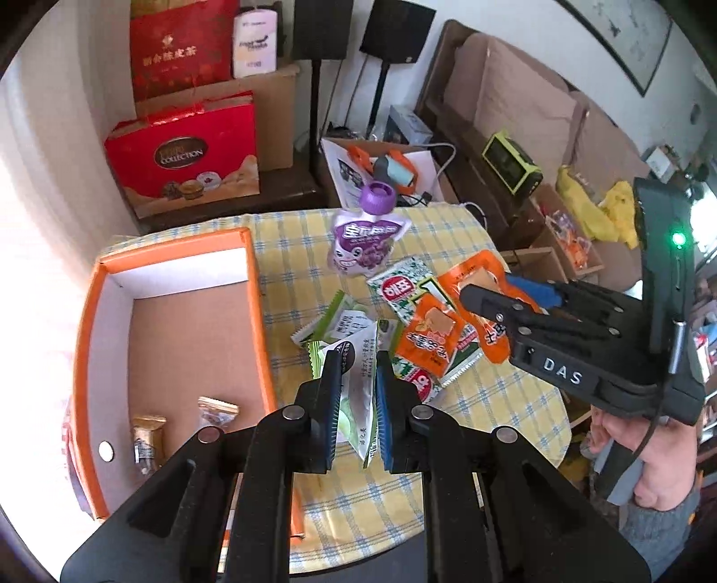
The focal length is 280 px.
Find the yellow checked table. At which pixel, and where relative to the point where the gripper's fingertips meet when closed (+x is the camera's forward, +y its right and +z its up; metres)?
(493, 403), offset (0.127, 0.151, -0.091)

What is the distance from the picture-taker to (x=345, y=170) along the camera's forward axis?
0.628 meters

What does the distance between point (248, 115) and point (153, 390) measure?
0.473 m

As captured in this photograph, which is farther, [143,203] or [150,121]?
[143,203]

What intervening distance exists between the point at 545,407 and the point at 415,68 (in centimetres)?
109.9

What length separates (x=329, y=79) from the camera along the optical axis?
0.744 m

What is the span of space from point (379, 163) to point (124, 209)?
1.966ft

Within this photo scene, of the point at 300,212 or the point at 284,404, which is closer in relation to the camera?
the point at 284,404

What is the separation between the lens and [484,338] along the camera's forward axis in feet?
0.564

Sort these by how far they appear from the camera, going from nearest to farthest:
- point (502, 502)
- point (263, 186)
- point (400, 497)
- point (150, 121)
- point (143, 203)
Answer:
point (502, 502) < point (400, 497) < point (150, 121) < point (143, 203) < point (263, 186)

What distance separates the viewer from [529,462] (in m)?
0.049

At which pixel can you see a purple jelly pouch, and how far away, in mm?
(365, 242), 273 mm

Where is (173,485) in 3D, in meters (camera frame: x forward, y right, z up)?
(0.043, -0.044, -0.048)

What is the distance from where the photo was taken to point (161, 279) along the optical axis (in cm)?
23.3

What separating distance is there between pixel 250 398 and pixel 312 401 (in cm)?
17.3

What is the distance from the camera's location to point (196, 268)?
0.237 meters

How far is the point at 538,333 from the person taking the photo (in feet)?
0.363

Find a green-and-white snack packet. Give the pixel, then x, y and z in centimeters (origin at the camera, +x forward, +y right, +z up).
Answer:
(356, 403), at (11.5, 0.0, -5.1)

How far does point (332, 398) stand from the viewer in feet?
0.275

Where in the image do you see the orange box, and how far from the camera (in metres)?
(258, 322), 0.184 metres

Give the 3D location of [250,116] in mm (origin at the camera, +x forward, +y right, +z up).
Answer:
(418, -198, 323)
